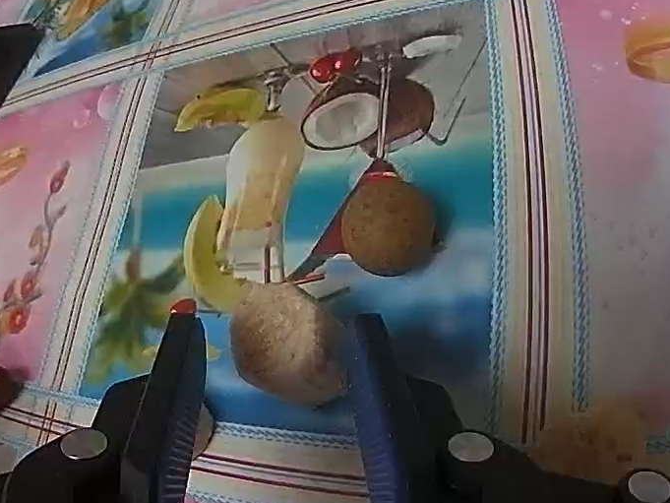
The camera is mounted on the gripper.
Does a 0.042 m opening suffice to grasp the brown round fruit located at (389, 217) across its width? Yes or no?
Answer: Yes
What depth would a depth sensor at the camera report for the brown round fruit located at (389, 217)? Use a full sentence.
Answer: The brown round fruit located at (389, 217) is at a depth of 0.131 m.
